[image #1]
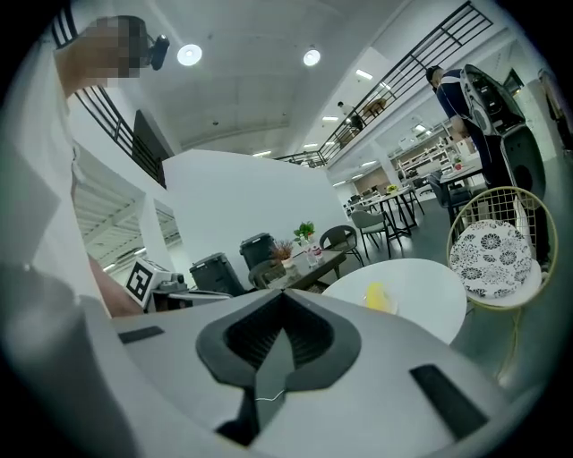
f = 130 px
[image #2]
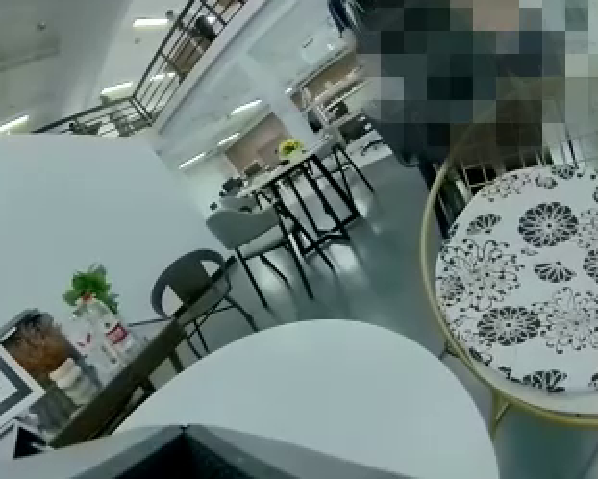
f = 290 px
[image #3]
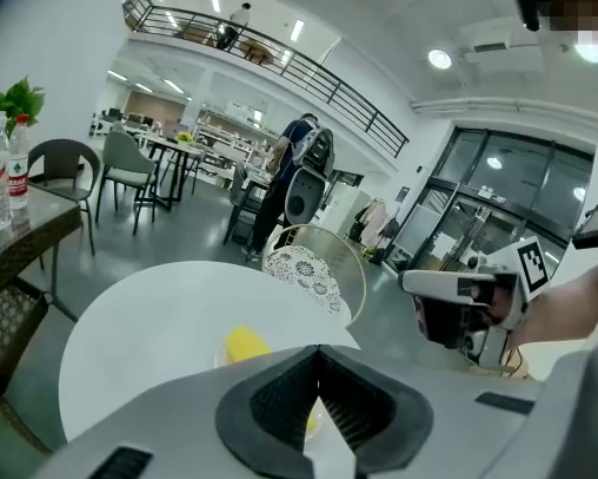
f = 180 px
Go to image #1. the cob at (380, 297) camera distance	1.0 feet
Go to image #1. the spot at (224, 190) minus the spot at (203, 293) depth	8.5 feet
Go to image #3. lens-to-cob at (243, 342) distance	0.7 feet
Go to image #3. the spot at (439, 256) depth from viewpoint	11.0 feet
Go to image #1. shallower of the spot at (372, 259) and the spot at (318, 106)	the spot at (372, 259)
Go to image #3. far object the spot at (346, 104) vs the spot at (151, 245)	the spot at (346, 104)
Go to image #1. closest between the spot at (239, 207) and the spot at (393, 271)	the spot at (393, 271)
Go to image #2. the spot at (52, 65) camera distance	15.3 feet
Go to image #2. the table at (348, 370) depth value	1.0 feet
